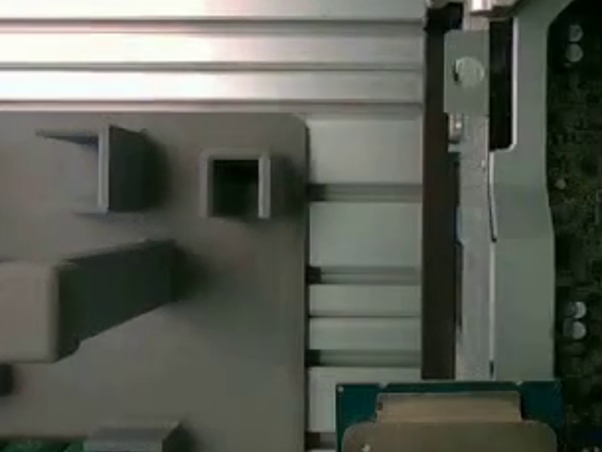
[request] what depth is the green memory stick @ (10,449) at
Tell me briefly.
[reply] The green memory stick @ (10,449) sits about 38.2 cm away.
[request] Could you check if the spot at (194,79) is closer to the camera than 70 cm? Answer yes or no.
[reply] Yes.
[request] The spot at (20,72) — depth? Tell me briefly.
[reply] 39.8 cm from the camera.
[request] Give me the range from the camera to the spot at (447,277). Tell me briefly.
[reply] I'd estimate 35.4 cm.
